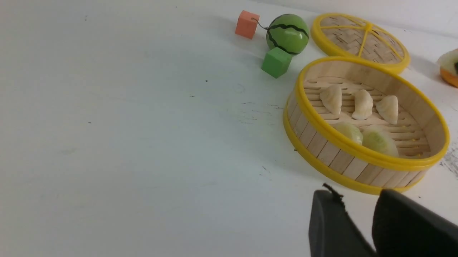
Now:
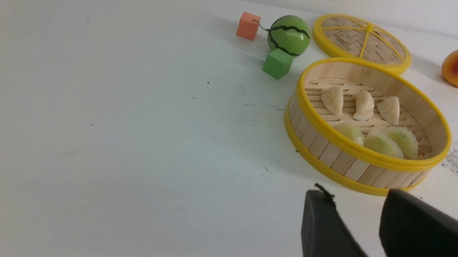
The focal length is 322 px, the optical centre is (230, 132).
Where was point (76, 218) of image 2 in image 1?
[73, 216]
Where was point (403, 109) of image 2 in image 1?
[402, 108]
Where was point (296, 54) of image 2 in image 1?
[295, 53]
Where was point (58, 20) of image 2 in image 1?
[56, 17]
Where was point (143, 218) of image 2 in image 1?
[140, 216]
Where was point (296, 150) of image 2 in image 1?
[294, 149]
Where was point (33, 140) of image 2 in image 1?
[30, 137]
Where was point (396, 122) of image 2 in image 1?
[395, 122]
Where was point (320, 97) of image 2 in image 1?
[318, 96]
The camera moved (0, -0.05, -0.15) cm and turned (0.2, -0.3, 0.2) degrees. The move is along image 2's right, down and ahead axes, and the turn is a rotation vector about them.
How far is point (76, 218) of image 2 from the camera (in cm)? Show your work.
Match in image 1: (73, 216)
Lens distortion: small
Without the rotation = (73, 216) rotated by (-0.2, 0.3, -0.2) degrees = (75, 218)
Parallax in x = 75 - 76 = -1 px, too small to triangulate
Estimated depth ≈ 32.1 cm
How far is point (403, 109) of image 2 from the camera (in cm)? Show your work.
Match in image 1: (402, 108)
Lens distortion: small
Without the rotation = (402, 108) rotated by (-0.2, 0.3, -0.2) degrees = (404, 108)
Parallax in x = 404 - 403 = 1 px, too small to triangulate
Estimated depth ≈ 52.9 cm
